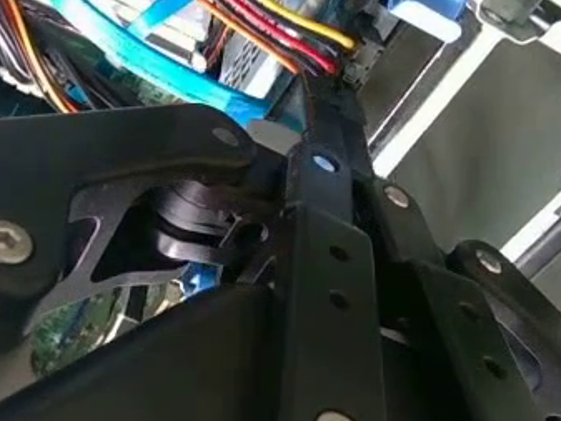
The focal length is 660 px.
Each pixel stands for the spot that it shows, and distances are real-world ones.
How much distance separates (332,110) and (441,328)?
2.60 inches

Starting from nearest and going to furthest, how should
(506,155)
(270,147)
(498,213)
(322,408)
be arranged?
1. (322,408)
2. (270,147)
3. (498,213)
4. (506,155)

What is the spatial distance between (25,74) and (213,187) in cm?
18.4

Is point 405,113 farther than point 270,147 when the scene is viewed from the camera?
Yes

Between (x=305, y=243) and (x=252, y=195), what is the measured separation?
0.084 ft

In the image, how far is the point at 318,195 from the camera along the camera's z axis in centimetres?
11.1

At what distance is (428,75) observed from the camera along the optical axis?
0.160 metres

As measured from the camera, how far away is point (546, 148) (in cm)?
19.0

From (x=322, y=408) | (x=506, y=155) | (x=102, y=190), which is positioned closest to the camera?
(x=322, y=408)

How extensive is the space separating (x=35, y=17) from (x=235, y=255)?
18.0 cm

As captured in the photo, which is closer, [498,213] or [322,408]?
[322,408]

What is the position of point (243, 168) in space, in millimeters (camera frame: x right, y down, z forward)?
(-6, -7, 113)

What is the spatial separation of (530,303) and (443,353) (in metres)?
0.033

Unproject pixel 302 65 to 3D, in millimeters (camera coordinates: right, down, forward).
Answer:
(5, -35, 155)

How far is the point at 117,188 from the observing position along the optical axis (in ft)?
0.307

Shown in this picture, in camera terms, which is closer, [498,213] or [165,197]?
[165,197]

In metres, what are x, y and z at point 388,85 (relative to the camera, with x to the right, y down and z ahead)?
(0.027, -0.031, 0.162)

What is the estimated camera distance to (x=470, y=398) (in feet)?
0.258

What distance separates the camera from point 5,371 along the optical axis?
0.231 feet

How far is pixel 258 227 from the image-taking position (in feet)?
0.370

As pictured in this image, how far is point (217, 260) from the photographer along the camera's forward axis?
0.111 metres

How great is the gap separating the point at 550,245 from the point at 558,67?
0.211 ft

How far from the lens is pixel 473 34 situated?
6.01 inches
